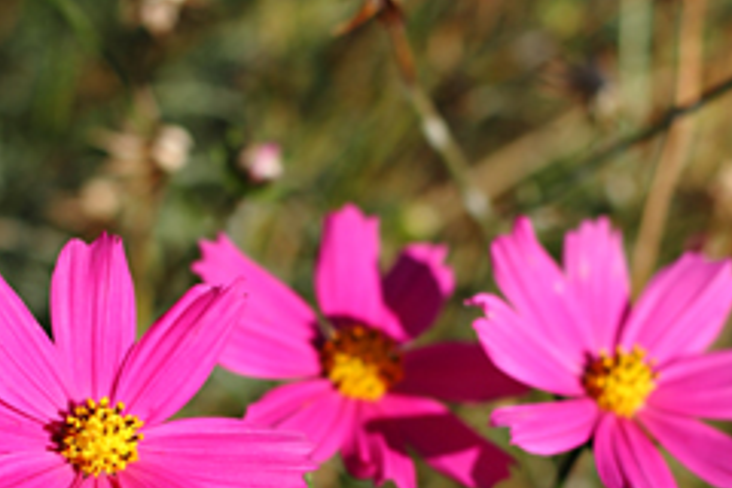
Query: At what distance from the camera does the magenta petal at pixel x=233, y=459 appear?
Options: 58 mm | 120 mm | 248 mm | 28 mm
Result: 248 mm
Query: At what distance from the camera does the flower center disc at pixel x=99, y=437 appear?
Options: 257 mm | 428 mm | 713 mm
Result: 257 mm
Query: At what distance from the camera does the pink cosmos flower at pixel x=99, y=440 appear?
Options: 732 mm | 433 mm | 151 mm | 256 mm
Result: 256 mm
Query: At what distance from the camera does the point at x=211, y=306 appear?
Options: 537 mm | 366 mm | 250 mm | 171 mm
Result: 250 mm
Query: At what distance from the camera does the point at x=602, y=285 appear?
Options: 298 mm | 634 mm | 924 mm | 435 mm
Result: 298 mm
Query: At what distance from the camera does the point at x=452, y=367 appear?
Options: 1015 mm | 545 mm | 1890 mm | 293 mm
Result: 293 mm
